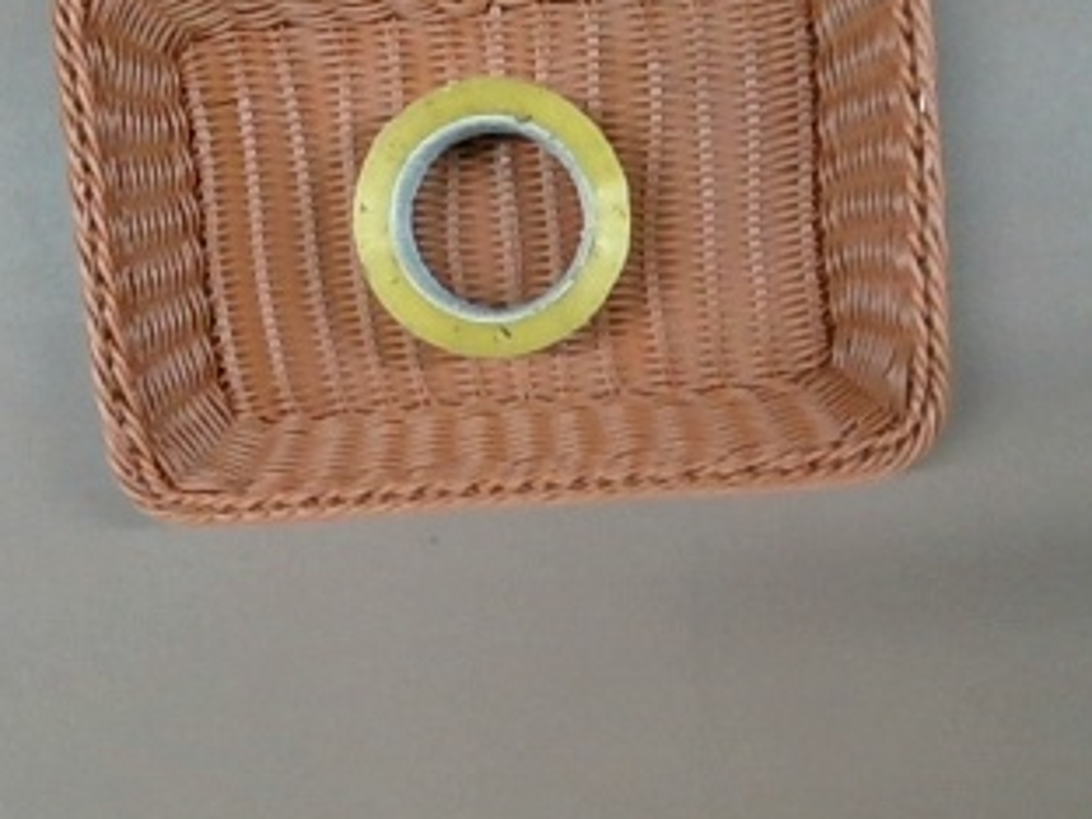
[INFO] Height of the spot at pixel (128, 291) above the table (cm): 5
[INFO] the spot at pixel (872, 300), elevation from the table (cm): 3
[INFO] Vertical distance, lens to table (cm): 61
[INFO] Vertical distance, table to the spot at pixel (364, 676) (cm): 0
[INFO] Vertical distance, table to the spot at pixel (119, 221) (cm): 5
